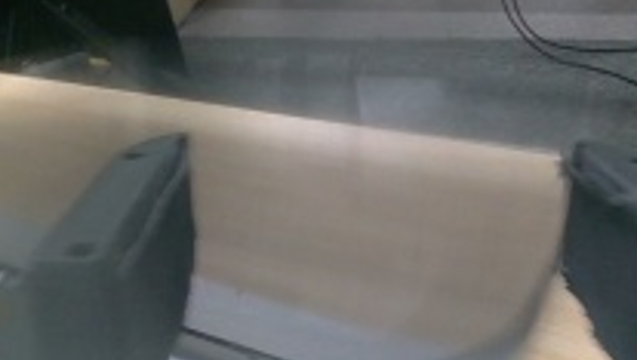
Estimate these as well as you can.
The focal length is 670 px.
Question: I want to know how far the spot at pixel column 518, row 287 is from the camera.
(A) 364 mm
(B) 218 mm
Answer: (B)

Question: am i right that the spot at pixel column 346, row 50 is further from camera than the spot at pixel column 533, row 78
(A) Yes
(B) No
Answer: (A)

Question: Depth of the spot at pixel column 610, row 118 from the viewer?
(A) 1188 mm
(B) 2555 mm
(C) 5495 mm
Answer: (A)

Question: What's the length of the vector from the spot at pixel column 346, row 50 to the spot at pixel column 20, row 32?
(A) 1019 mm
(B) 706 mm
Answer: (B)

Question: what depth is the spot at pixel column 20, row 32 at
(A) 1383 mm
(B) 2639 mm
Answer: (A)

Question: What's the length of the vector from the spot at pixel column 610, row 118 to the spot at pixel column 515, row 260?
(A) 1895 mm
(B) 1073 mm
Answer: (B)

